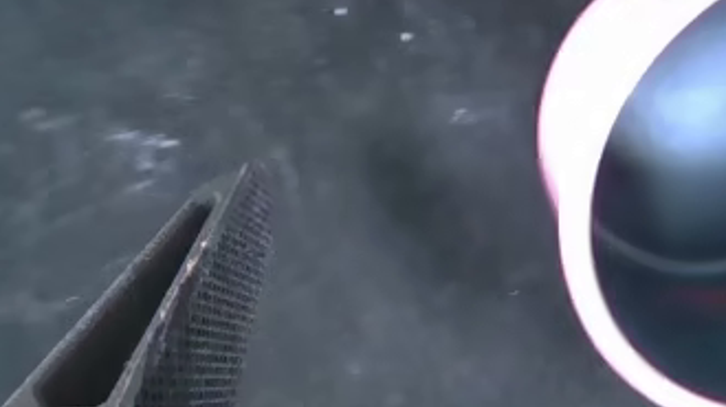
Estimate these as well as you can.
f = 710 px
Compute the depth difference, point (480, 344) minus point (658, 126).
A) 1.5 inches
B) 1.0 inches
B)

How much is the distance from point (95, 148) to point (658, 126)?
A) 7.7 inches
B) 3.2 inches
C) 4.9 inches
C)

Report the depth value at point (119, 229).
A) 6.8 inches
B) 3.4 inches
A)

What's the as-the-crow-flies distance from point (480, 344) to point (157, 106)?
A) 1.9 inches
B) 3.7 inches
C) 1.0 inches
B)

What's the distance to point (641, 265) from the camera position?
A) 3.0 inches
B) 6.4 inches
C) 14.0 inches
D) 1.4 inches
B)

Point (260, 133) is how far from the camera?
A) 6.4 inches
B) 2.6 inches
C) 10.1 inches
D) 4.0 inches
A)

